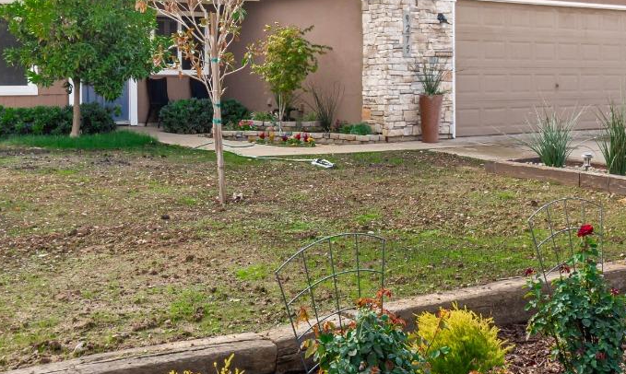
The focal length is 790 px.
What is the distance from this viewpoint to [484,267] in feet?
14.7

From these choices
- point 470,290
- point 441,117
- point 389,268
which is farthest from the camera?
point 441,117

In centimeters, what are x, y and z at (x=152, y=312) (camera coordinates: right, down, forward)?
(-72, 56, 374)

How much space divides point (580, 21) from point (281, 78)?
5.51 meters

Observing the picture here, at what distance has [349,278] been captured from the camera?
14.2ft

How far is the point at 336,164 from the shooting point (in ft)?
31.6

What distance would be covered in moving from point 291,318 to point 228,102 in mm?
11637

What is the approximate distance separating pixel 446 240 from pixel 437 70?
24.1ft

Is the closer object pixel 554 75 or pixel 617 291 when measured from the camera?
pixel 617 291

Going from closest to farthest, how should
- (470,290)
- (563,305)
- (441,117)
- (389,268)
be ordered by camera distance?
(563,305), (470,290), (389,268), (441,117)

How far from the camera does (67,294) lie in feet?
13.6

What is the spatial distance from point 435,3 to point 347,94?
2.11 metres

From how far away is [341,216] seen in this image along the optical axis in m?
6.31

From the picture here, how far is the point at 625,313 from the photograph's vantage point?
281 centimetres

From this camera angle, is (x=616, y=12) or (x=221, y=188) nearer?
(x=221, y=188)

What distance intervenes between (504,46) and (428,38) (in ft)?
5.35

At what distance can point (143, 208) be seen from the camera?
6.69 m

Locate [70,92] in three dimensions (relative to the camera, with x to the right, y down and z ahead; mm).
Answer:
(-3656, -1460, 12359)

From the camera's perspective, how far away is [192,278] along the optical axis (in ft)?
14.4

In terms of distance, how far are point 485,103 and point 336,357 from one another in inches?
428

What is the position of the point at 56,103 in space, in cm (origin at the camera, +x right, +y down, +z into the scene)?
(-421, -141, 1351)

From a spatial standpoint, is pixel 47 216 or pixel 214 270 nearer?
pixel 214 270

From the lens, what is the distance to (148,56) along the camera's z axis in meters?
11.6
